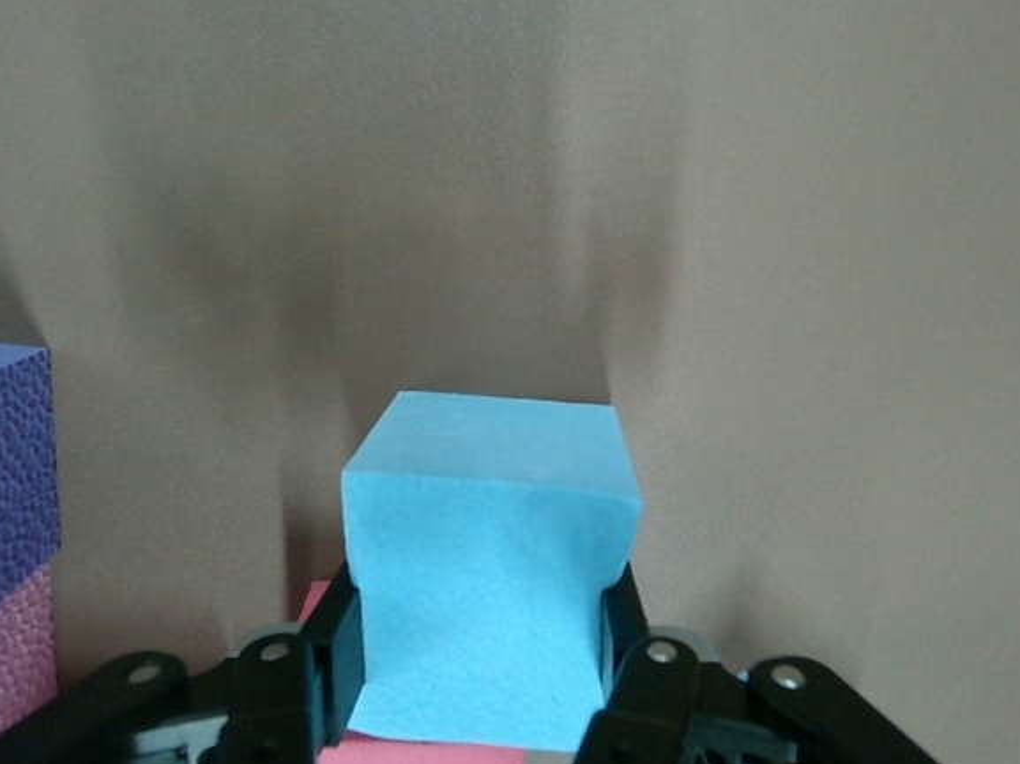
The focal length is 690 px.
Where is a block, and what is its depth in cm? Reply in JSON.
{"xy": [494, 508], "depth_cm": 13.2}
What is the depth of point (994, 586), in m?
0.217
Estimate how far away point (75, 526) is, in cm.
19.2
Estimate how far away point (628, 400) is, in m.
0.193
